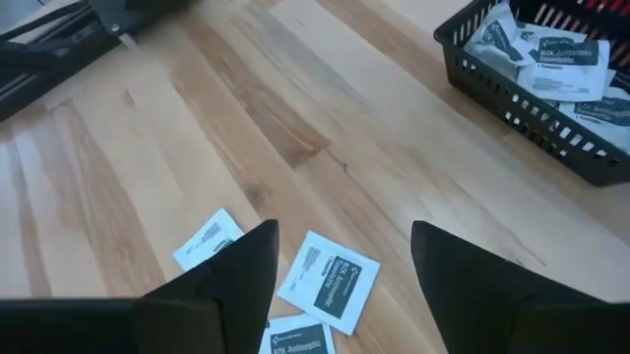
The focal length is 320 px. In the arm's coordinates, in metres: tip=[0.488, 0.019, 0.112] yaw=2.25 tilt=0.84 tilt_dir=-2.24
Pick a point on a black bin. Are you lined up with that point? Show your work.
Black bin: pixel (596, 18)
Spot straight below the gripper: (375, 281)
Offset right in the image ≈ 0.170 m
Offset up in the image ≈ 0.171 m
Image right, in the arm's axes = (cos(yaw), sin(yaw)) = (cos(2.25), sin(2.25)) = (-0.628, 0.778)
Image up, in the arm's axes = (-sin(yaw), cos(yaw)) = (-0.778, -0.628)
Move = offset right × image right + offset up × image up = 0.170 × (-0.628, 0.778) + 0.171 × (-0.778, -0.628) = (-0.240, 0.025) m
Target = tip + move = (0.488, 0.019) + (-0.240, 0.025) = (0.248, 0.044) m
Length of the move = √((-0.240)² + 0.025²) = 0.241 m
Lined up (within 0.02 m)? 0.241 ≥ 0.02, so no
